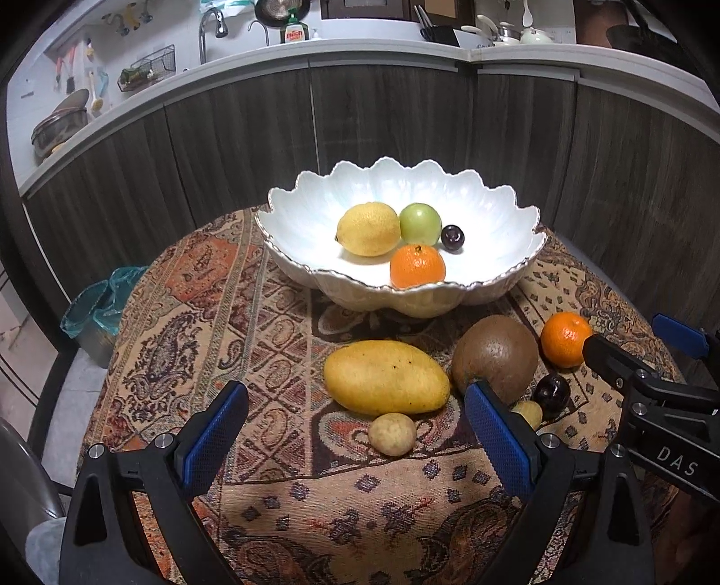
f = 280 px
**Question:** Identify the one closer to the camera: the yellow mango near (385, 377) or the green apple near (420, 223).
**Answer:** The yellow mango.

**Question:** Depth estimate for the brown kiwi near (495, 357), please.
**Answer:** 13.9 centimeters.

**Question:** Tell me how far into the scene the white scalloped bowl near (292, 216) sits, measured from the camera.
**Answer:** 28.9 centimeters.

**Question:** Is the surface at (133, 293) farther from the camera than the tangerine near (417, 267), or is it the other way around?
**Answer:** The surface at (133, 293).

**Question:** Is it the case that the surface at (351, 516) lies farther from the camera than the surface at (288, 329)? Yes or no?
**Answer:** No.

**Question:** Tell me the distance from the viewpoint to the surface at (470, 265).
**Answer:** 26.4 centimeters.

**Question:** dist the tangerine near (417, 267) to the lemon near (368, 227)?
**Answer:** 6.2 centimeters.

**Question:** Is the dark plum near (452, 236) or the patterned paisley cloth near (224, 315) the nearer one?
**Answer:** The patterned paisley cloth.

